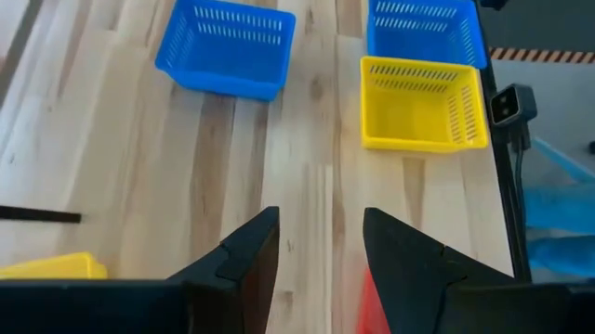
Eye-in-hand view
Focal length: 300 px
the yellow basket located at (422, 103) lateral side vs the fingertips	right
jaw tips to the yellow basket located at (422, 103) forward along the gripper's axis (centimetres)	35.1
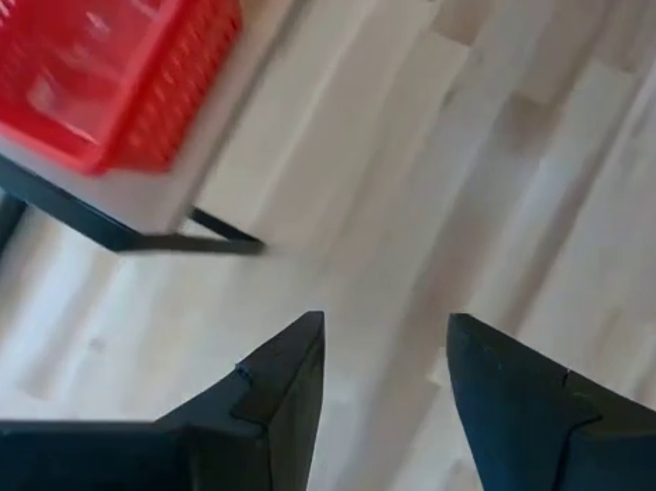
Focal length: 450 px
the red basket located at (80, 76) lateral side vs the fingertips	left
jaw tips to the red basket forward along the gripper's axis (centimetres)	15.3
